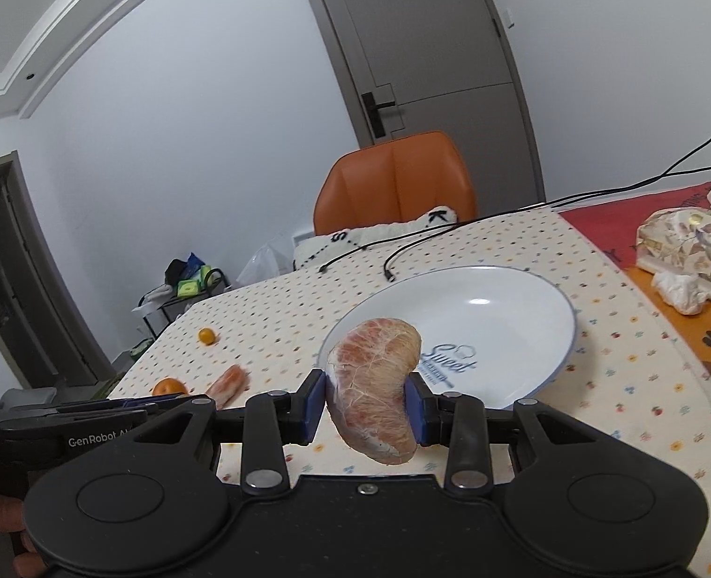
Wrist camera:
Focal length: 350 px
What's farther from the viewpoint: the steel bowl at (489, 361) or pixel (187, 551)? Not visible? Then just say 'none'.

none

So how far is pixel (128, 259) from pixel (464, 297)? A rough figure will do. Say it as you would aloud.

two hundred forty-three centimetres

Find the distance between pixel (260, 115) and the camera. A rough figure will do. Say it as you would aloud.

one hundred sixty-two centimetres

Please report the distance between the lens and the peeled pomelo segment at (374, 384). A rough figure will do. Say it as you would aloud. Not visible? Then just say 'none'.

thirteen centimetres

